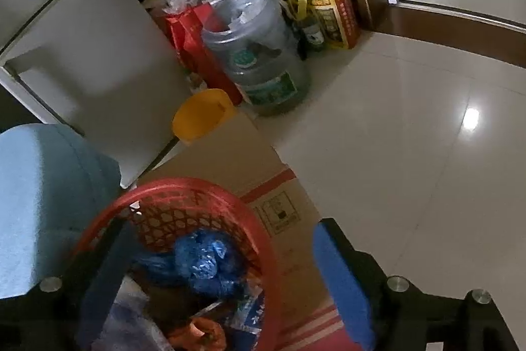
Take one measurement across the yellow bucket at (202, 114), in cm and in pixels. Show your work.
Physical span ~ 19.7 cm
Edge pixels: (173, 133), (227, 95)
Span in pixels = sqrt((227 - 173)**2 + (133 - 95)**2) = 66 px
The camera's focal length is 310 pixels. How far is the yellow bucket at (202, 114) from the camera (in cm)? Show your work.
Depth = focal length * physical span / span in pixels = 310 * 19.7 / 66 = 92.5 cm
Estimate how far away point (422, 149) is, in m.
0.726
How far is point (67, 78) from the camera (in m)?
0.883
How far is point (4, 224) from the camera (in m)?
0.338
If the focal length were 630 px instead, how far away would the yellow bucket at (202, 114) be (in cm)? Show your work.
Depth = focal length * physical span / span in pixels = 630 * 19.7 / 66 = 188.0 cm
